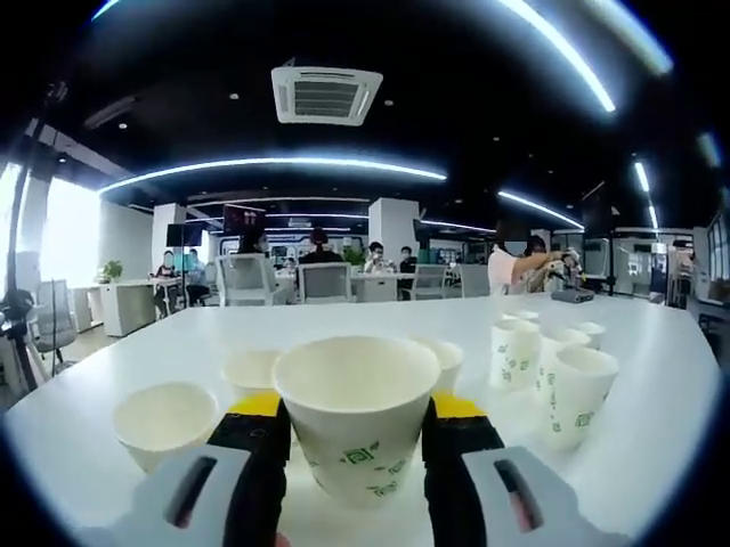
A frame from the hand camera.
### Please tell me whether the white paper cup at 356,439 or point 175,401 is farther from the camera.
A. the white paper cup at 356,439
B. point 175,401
B. point 175,401

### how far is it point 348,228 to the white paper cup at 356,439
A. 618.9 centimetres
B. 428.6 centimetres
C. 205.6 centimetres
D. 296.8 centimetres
A. 618.9 centimetres

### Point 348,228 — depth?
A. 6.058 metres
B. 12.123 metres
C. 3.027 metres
A. 6.058 metres

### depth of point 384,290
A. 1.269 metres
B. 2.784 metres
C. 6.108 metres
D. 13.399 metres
B. 2.784 metres

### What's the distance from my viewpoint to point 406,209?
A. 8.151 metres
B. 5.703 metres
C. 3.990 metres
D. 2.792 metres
B. 5.703 metres

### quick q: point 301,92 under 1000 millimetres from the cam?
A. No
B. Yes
A. No

